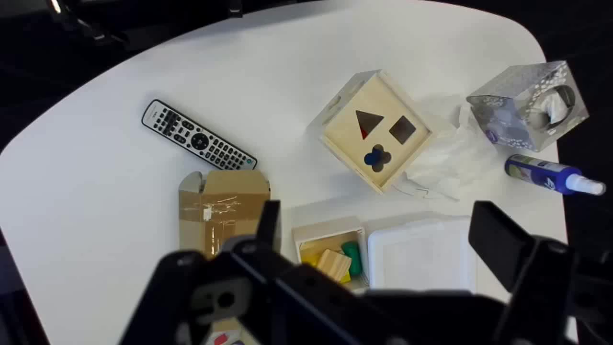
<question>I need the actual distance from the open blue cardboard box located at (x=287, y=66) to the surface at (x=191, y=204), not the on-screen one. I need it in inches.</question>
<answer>Not in the image</answer>
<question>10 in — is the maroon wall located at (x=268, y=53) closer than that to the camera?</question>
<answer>Not in view</answer>
